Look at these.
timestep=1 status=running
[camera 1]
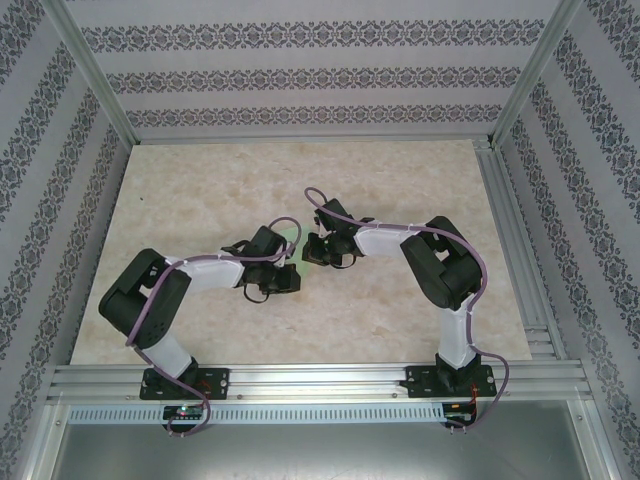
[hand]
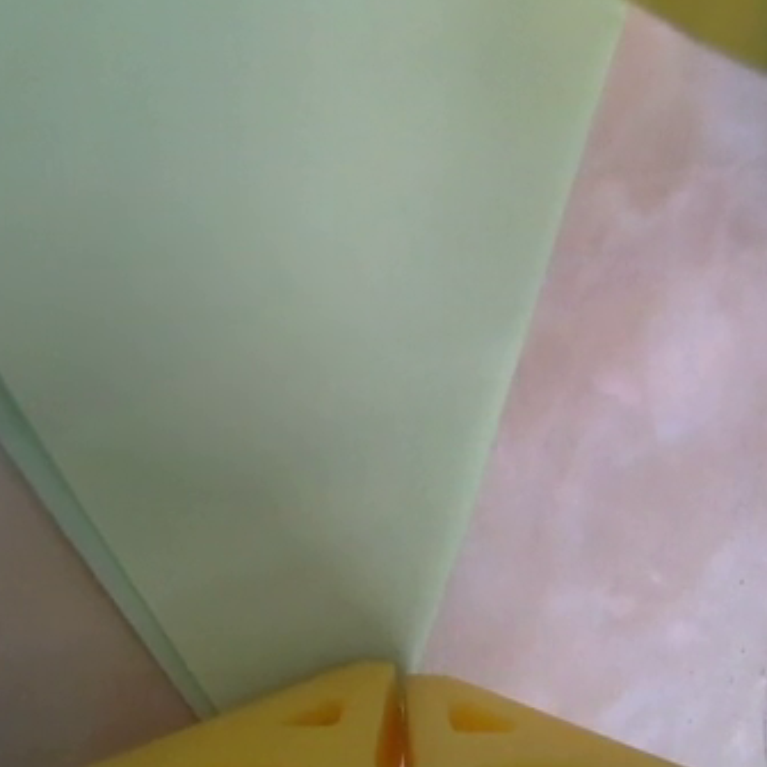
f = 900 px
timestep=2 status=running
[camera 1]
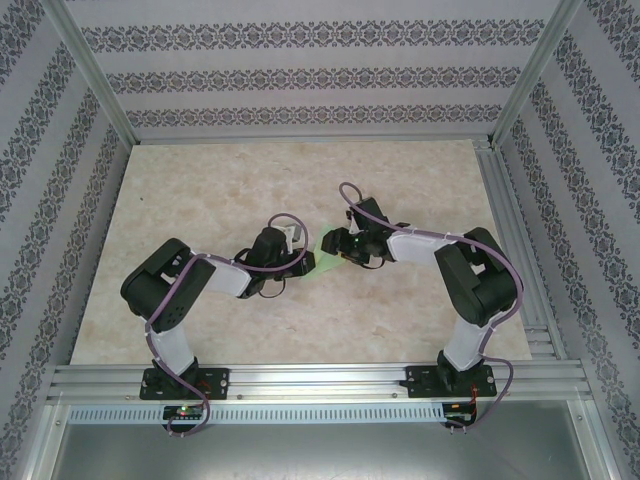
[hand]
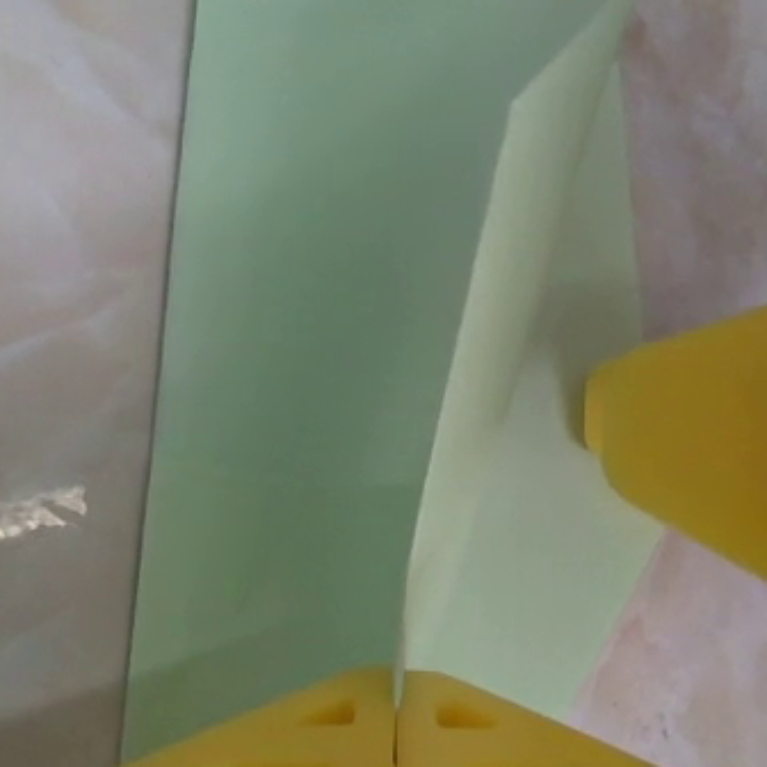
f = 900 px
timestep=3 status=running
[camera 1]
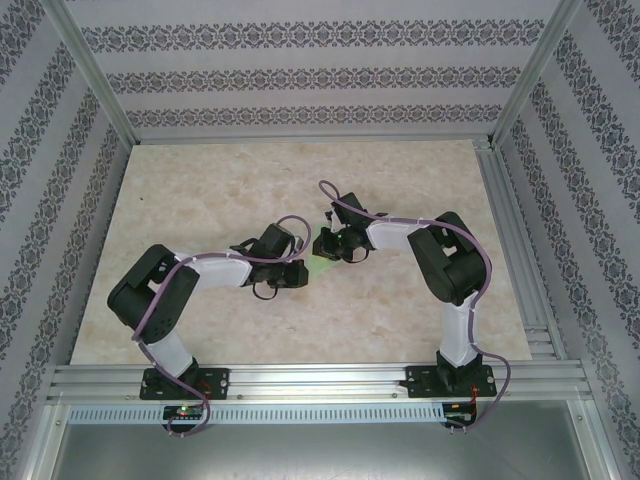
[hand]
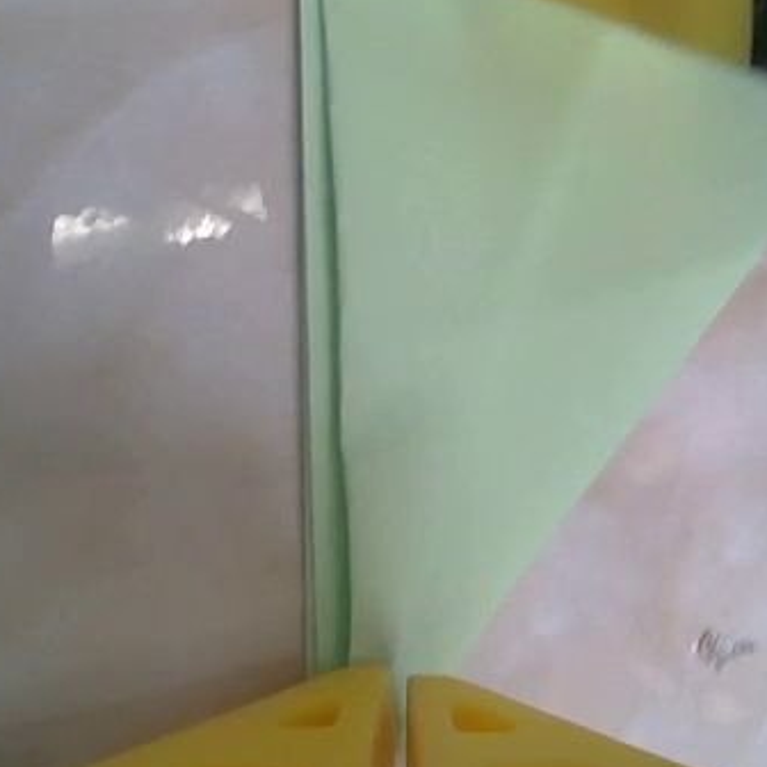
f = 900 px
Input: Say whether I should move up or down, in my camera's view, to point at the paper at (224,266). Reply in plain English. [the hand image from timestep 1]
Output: The answer is up.
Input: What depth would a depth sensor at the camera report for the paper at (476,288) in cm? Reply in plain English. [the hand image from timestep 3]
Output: Approximately 9.4 cm.
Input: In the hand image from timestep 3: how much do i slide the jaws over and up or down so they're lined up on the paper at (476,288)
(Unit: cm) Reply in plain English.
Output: That's 0.8 cm to the right and 4.0 cm up.
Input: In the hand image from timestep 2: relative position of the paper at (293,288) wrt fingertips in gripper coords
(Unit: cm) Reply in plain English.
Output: It needs 1.4 cm to the left, 3.1 cm up and 4.4 cm forward.
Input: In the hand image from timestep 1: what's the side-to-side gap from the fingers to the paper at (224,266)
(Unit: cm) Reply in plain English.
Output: Just about 1.5 cm to the left.
